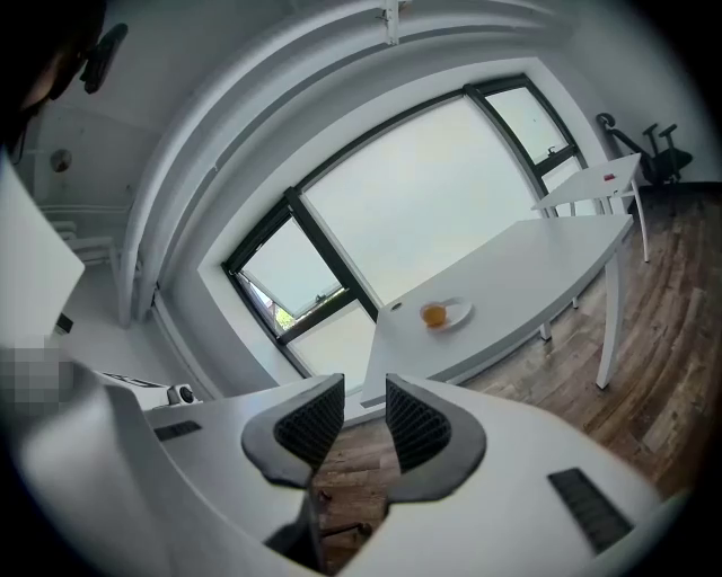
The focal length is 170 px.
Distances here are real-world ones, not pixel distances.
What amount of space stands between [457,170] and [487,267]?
90.4 centimetres

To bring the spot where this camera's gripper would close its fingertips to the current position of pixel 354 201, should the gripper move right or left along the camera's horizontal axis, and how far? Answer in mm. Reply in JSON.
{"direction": "left", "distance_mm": 65}

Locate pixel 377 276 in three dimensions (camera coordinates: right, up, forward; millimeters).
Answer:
(89, 75, 1230)

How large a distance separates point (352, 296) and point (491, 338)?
98.0cm

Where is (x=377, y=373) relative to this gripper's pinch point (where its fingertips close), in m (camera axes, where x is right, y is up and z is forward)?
(0.039, -0.172, 0.308)

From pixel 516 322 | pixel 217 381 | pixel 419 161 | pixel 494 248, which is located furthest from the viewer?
pixel 217 381

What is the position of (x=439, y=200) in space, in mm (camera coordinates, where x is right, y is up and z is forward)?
(512, 601, 1049)

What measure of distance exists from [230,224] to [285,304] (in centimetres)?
88.3

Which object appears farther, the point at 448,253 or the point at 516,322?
the point at 448,253

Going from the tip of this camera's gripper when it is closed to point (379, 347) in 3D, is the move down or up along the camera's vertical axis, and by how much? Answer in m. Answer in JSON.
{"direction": "down", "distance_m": 0.146}

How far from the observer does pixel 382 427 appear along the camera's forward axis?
40.34 inches

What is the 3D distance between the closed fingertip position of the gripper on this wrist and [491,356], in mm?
310

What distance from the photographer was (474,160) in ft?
3.072

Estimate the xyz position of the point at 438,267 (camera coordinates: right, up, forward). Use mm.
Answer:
(524, 139, 1162)

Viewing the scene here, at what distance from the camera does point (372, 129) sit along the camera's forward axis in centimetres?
91.7

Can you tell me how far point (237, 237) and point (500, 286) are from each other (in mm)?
1594

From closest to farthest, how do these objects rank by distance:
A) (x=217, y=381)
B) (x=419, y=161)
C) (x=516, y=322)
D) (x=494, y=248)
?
1. (x=516, y=322)
2. (x=494, y=248)
3. (x=419, y=161)
4. (x=217, y=381)

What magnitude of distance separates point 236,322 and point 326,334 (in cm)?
73.1

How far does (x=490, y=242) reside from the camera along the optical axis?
69.7 centimetres

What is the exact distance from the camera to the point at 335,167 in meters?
1.066

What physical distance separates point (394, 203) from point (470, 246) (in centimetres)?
62.7

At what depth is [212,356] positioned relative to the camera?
120.4cm

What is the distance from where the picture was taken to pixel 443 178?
100.6 cm

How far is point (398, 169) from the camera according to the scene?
1.030m

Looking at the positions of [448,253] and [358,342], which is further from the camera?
[358,342]

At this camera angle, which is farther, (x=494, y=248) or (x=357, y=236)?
(x=357, y=236)

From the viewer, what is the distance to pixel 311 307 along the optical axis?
5.105 feet
